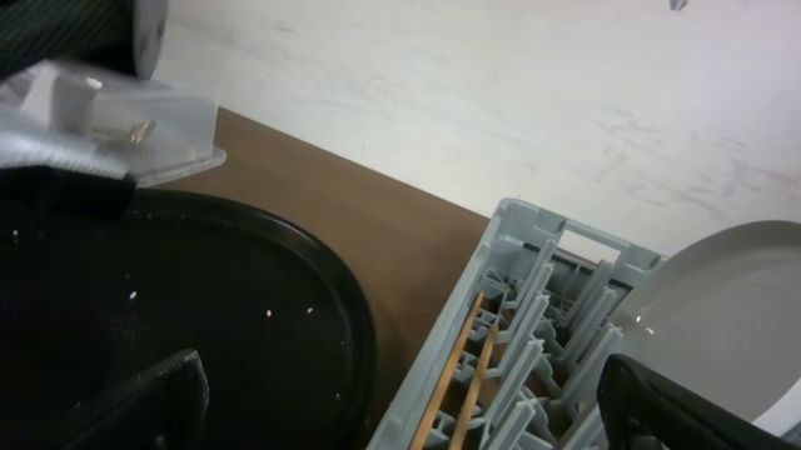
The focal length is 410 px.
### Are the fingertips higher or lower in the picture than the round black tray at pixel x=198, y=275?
Lower

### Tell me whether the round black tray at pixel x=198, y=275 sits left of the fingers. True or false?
True

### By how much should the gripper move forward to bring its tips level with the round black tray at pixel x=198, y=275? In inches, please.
9.1 in

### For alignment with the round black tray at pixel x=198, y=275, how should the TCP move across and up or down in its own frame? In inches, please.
7.0 in to the left, 4.7 in down

